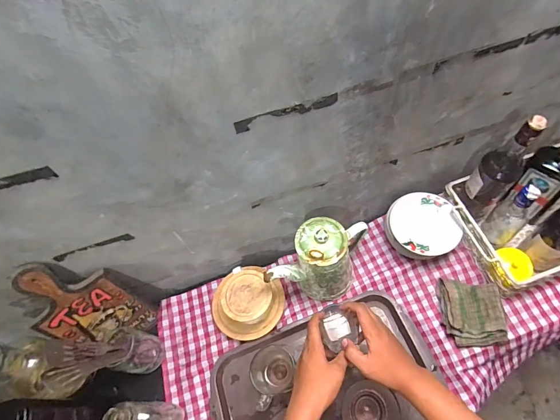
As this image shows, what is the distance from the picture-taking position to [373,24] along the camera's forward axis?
0.37 m

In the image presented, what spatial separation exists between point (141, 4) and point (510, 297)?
780 millimetres

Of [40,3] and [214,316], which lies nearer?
[40,3]

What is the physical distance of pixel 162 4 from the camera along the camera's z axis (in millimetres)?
306

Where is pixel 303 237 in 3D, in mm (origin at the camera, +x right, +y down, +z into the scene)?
(46, 50, 600)

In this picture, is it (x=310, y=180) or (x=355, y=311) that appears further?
(x=310, y=180)

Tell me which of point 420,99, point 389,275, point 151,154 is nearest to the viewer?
point 151,154

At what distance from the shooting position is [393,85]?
0.46 m

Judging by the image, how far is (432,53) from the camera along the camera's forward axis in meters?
0.43

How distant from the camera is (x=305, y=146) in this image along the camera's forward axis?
0.52 m

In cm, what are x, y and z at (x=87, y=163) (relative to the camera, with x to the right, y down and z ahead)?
(-23.8, -5.8, 43.3)

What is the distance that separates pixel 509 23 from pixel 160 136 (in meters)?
0.49

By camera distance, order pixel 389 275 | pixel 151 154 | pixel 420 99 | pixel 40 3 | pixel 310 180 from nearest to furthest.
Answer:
pixel 40 3
pixel 151 154
pixel 420 99
pixel 310 180
pixel 389 275

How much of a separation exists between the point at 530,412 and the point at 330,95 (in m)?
1.46

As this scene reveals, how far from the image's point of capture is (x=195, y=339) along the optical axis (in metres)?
0.74

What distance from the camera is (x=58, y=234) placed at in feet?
1.76

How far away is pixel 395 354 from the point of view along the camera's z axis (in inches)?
18.67

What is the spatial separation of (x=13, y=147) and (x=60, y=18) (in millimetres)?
170

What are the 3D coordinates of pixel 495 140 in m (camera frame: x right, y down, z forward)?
(0.473, -0.152, 0.673)

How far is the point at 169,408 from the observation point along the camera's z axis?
66.5cm

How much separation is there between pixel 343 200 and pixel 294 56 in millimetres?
367

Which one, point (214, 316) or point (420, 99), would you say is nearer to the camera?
point (420, 99)

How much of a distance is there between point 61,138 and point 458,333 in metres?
0.70
